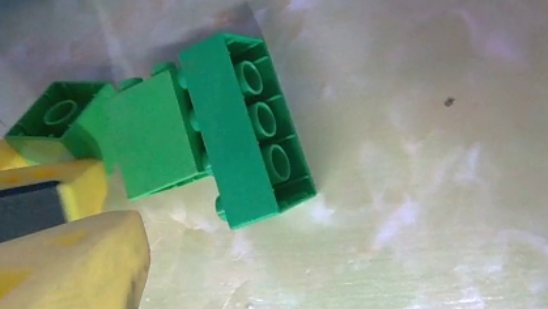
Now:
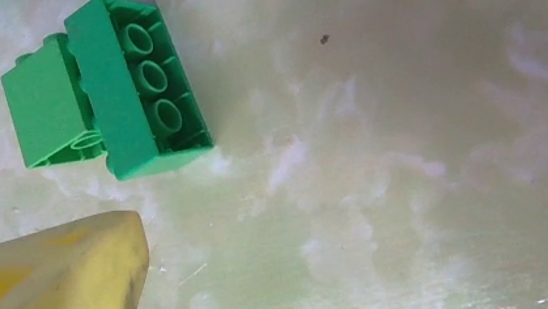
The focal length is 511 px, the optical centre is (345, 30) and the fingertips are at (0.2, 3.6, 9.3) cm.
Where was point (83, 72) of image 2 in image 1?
[196, 109]
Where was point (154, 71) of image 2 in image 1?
[266, 112]
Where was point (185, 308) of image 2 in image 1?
out of view
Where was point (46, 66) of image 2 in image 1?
[157, 97]
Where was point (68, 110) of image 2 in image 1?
[179, 147]
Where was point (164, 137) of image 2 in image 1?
[279, 188]
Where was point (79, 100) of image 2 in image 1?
[190, 137]
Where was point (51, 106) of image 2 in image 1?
[160, 140]
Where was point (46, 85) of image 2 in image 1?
[156, 118]
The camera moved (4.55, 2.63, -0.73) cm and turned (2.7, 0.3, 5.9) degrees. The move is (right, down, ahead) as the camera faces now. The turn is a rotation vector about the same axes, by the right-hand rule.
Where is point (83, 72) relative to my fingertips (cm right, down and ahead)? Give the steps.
Same point in image 1: (196, 109)
Lens distortion: small
With the camera's turn undone = (196, 109) rotated by (-2.7, -0.3, -5.9) degrees = (202, 149)
Shift in x = 202 - 83 = 119 px
Pixels from centre = 202 - 345 = -143 px
Depth = (focal length * move right - pixels from centre * move ahead) / shift = (511 * 4.55 - (-143) * (-0.73)) / 119 = (2325.05 - 104.39) / 119 = 2220.66 / 119 = 18.7 cm
Right of the camera = (x - centre x) * depth / focal length = (83 - 345) * 18.7 / 511 = -9.6 cm
Down from the camera = (y - centre y) * depth / focal length = (72 - 30) * 18.7 / 511 = 1.5 cm
Offset = (right, down, depth) - fingertips = (-9.6, 1.5, 18.7) - (0.2, 3.6, 9.3) = (-9.8, -2.1, 9.4) cm
Would the fingertips close on that exact spot? no
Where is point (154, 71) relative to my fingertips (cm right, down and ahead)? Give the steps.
Same point in image 1: (266, 112)
Lens distortion: small
With the camera's turn undone = (266, 112) rotated by (-2.7, -0.3, -5.9) degrees = (273, 145)
Shift in x = 273 - 154 = 119 px
Pixels from centre = 273 - 345 = -72 px
Depth = (focal length * move right - pixels from centre * move ahead) / shift = (511 * 4.55 - (-72) * (-0.73)) / 119 = (2325.05 - 52.56) / 119 = 2272.49 / 119 = 19.1 cm
Right of the camera = (x - centre x) * depth / focal length = (154 - 345) * 19.1 / 511 = -7.1 cm
Down from the camera = (y - centre y) * depth / focal length = (71 - 30) * 19.1 / 511 = 1.5 cm
Offset = (right, down, depth) - fingertips = (-7.1, 1.5, 19.1) - (0.2, 3.6, 9.3) = (-7.3, -2.1, 9.8) cm
Would the fingertips close on that exact spot? no
